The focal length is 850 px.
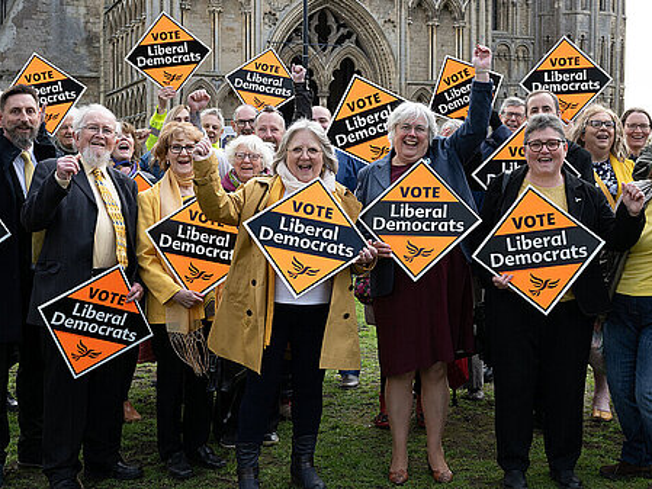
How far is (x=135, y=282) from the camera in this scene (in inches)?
230

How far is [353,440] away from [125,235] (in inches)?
97.3

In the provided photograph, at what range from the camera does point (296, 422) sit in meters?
5.57

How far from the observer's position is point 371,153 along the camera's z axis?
860cm

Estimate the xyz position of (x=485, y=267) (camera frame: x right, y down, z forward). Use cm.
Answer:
(103, 15, 549)

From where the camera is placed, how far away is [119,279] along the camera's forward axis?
547cm

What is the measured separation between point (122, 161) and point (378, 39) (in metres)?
22.1

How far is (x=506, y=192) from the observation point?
571 cm

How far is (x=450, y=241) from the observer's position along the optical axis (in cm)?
553

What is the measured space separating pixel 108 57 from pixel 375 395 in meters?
25.5

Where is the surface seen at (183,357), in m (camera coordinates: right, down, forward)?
(-0.94, 0.75, 5.69)

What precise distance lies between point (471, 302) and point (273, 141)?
2.73 metres

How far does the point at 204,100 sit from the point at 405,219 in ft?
12.7

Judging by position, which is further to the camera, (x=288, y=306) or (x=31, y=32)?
(x=31, y=32)

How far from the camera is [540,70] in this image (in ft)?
31.6

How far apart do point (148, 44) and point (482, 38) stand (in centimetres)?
2173

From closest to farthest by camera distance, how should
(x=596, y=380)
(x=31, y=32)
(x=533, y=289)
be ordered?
(x=533, y=289)
(x=596, y=380)
(x=31, y=32)

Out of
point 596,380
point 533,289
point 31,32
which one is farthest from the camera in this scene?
point 31,32

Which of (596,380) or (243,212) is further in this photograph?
(596,380)

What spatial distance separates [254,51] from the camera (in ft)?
89.3

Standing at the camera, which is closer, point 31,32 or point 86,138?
point 86,138

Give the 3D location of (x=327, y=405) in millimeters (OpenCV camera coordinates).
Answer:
(14, 1473, 7792)

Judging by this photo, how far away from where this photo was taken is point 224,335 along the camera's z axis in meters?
5.45
